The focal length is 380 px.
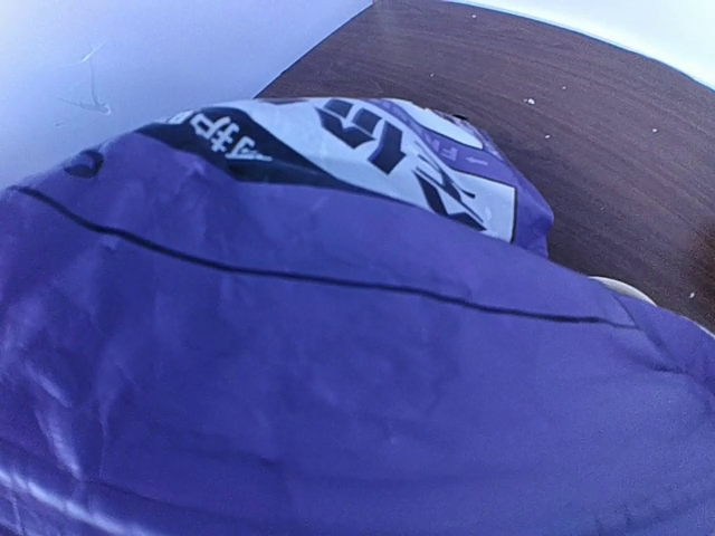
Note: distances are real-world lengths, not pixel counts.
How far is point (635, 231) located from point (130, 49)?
0.621 meters

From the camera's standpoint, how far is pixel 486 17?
0.447 m

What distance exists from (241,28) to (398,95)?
29.7cm

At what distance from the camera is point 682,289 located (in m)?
0.227

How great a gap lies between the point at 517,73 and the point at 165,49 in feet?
1.546

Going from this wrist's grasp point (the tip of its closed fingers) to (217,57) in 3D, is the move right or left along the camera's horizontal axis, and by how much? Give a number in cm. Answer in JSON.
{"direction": "left", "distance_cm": 22.6}

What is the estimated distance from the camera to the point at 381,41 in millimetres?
484

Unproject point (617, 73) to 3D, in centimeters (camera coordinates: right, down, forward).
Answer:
(29.8, -22.6, 33.6)

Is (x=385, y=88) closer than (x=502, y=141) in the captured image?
No

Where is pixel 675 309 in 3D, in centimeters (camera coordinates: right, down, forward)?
(24.1, 3.4, 22.3)

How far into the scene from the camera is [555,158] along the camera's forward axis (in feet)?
1.032

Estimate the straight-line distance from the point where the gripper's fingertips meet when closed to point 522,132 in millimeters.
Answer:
346

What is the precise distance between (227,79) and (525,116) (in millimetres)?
447

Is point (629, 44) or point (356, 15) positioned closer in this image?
point (629, 44)

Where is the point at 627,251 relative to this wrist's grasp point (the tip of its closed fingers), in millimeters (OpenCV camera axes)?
(212, -66, 164)

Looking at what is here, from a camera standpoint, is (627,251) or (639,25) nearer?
(627,251)

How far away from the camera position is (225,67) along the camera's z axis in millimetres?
512

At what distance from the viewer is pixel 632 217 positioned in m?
0.266

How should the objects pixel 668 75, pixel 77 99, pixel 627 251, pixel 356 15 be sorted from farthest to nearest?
pixel 356 15, pixel 77 99, pixel 668 75, pixel 627 251

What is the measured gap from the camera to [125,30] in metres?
0.371

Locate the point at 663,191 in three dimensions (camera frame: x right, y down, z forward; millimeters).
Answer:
(271, -67, 265)

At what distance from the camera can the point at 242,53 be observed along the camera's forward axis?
0.519 meters

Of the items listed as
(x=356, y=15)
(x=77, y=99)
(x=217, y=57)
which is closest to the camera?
(x=77, y=99)

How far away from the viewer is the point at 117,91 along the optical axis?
412 mm

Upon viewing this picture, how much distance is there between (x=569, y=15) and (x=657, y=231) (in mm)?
354

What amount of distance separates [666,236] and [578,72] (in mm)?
226
